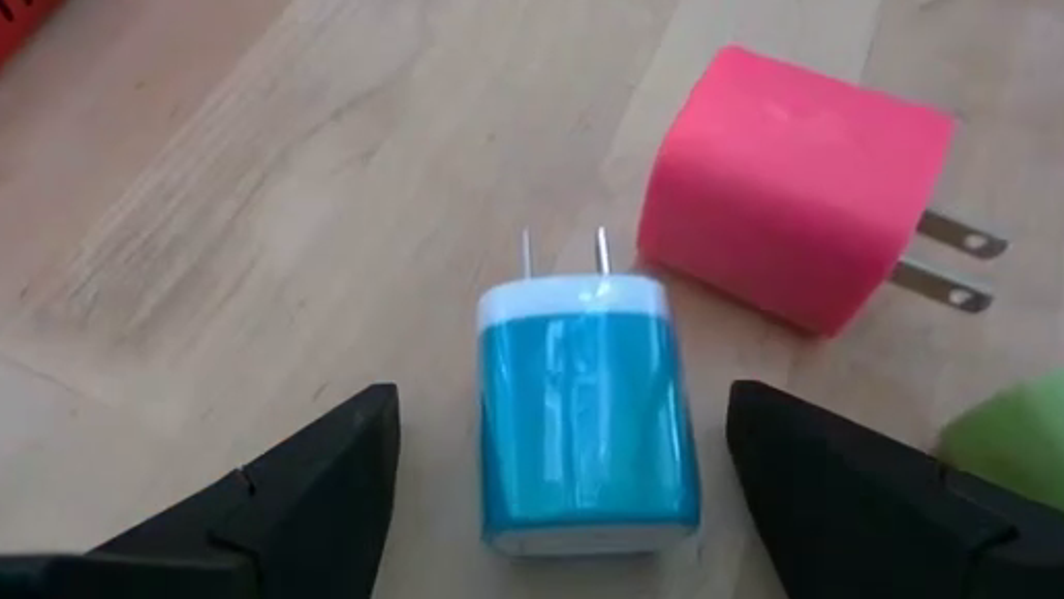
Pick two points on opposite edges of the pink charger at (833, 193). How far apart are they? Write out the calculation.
Actual span: about 4.1 cm
Endpoints: (791, 327), (867, 89)
Span in the image = sqrt((867 - 791)^2 + (327 - 89)^2) = 250 px
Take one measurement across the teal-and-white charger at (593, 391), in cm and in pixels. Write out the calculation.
Actual span: about 2.7 cm
Endpoints: (480, 396), (681, 388)
Span in the image = sqrt((681 - 480)^2 + (396 - 388)^2) = 201 px
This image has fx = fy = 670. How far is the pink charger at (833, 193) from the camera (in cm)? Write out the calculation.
Depth = focal length * actual span / span in the image = 670 * 4.1 / 250 = 11.0 cm
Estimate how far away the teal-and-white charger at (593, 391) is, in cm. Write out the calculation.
Depth = focal length * actual span / span in the image = 670 * 2.7 / 201 = 9.0 cm
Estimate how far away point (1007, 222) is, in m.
0.132
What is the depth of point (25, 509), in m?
0.113
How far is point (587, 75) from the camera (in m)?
0.157
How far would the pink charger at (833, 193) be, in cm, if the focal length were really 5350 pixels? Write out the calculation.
Depth = focal length * actual span / span in the image = 5350 * 4.1 / 250 = 87.7 cm
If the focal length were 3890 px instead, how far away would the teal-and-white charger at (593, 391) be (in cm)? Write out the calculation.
Depth = focal length * actual span / span in the image = 3890 * 2.7 / 201 = 52.3 cm
